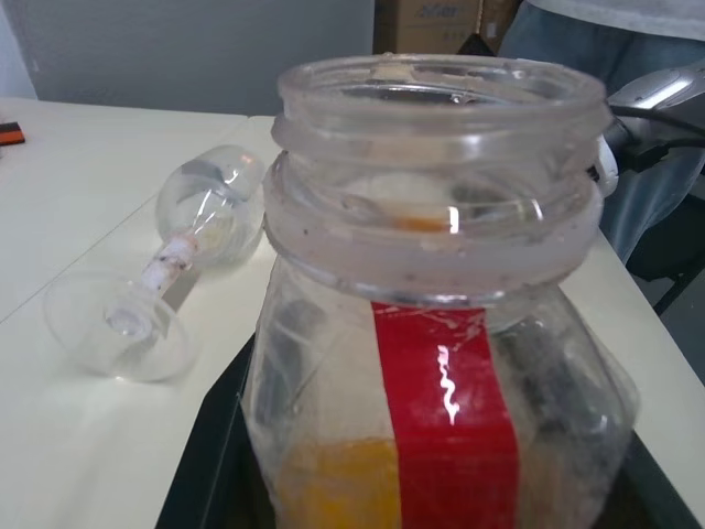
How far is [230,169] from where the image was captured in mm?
313

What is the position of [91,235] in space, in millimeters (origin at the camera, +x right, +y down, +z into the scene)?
(-223, -25, 368)

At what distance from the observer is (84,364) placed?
239mm

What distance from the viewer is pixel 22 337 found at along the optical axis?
0.865 ft

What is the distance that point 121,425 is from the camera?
8.52 inches

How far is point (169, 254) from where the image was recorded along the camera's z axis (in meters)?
0.269

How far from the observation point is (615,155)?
337 mm

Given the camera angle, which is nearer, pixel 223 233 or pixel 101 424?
pixel 101 424

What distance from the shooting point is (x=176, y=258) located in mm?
269

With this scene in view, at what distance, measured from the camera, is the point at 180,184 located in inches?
11.75

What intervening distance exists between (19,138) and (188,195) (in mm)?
412

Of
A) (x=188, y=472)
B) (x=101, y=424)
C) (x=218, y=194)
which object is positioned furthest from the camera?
(x=218, y=194)

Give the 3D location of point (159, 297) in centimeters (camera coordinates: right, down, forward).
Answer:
(-11.5, 1.9, 25.5)

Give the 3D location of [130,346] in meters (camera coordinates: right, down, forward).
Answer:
(-0.127, 0.047, 0.247)

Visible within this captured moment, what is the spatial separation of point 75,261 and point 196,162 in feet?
0.423

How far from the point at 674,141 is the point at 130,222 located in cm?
43.9

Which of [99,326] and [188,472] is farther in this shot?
[99,326]

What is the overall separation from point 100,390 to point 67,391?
0.057 ft

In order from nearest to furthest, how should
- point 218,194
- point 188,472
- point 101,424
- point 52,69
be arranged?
point 188,472 → point 101,424 → point 218,194 → point 52,69

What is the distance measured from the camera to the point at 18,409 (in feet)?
0.730

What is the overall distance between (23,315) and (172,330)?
10.4 centimetres

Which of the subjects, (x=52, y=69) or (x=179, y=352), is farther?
(x=52, y=69)

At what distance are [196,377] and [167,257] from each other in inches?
2.99
